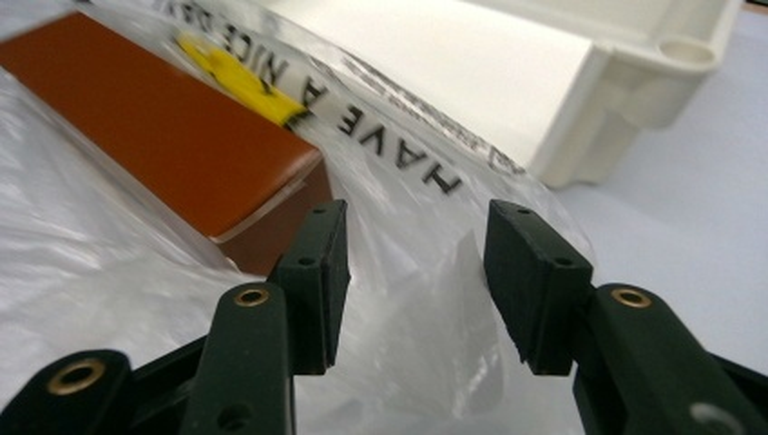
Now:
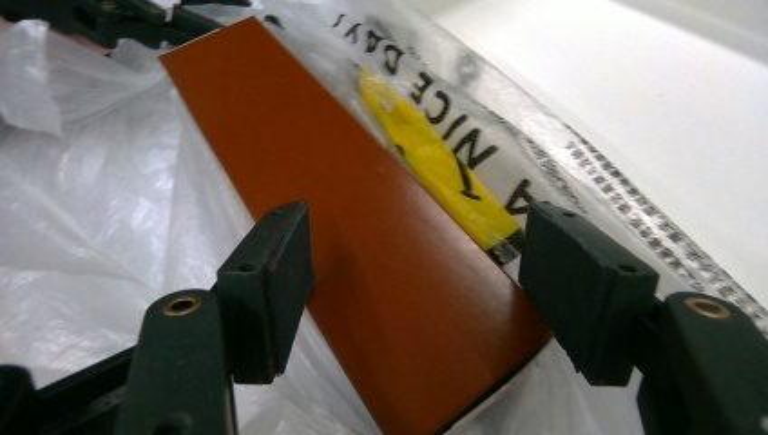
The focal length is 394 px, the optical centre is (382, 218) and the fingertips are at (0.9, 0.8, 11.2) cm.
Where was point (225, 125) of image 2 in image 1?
[61, 96]
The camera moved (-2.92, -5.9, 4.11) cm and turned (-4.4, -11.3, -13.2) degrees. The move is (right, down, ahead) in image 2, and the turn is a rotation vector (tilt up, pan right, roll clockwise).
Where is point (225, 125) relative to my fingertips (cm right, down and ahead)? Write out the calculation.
Same point in image 1: (61, 96)
Lens distortion: small
With the camera's turn undone = (61, 96) rotated by (4.4, 11.3, 13.2) degrees = (200, 23)
Parallax in y = 23 − 125 = -102 px
Pixels from centre = 23 − 218 = -195 px
Depth = (focal length × move down − pixels from centre × move ahead) ÷ parallax = (394 × (-5.9) − (-195) × 4.11) ÷ (-102) = (-2324.6 − (-801.45)) ÷ (-102) = -1523.15 ÷ (-102) = 14.9 cm
Right of the camera = (x − centre x) × depth ÷ focal length = (225 − 382) × 14.9 ÷ 394 = -5.9 cm
Down from the camera = (y − centre y) × depth ÷ focal length = (125 − 218) × 14.9 ÷ 394 = -3.5 cm
Offset = (right, down, depth) − fingertips = (-5.9, -3.5, 14.9) − (0.9, 0.8, 11.2) = (-6.8, -4.3, 3.7) cm
If I closed now, would that point be between the fingertips? no
